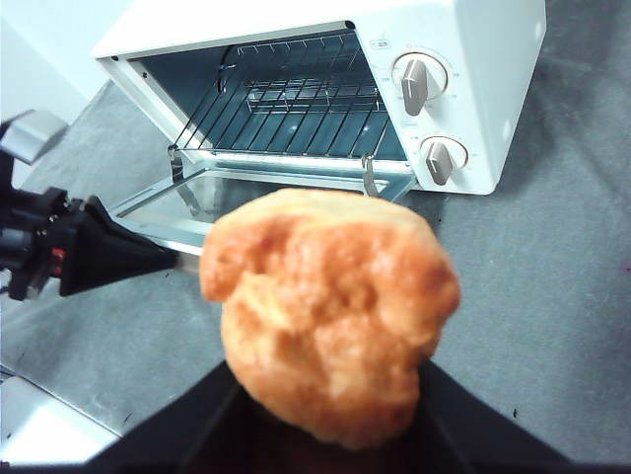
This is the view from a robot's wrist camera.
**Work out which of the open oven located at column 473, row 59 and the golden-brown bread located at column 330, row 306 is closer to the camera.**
the golden-brown bread

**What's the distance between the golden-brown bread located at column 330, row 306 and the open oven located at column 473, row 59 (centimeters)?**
24.9 cm

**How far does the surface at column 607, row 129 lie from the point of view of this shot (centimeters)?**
38.7 cm

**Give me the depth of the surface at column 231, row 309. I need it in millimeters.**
80 mm

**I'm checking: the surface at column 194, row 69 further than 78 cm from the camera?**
no

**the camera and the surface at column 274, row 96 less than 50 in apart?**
yes

